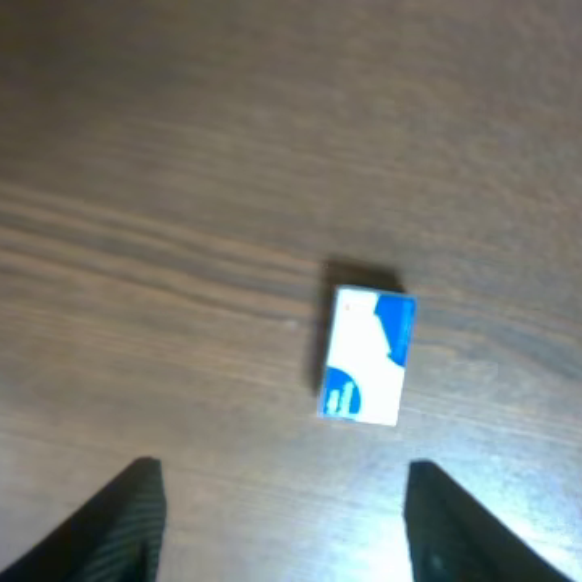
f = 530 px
Query: Give the lateral move that would center the gripper on the box at x=372, y=317. Measure in cm. Answer in JSON. Positive means left.
Result: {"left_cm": -3.2}
Query: How far ahead of your fingertips is the box at x=372, y=317, counting only the way the gripper faces in cm? Answer in JSON.
Result: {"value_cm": 10.8}
